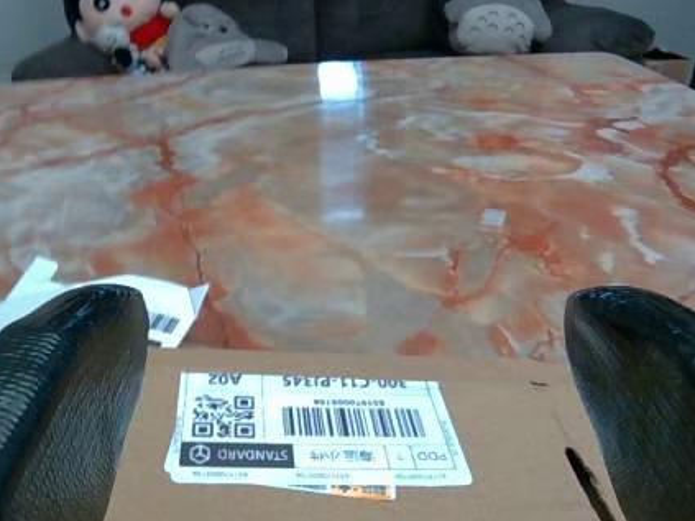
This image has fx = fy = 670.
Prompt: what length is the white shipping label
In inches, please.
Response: 3.8 in.

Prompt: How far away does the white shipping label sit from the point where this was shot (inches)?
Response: 8.8 in.

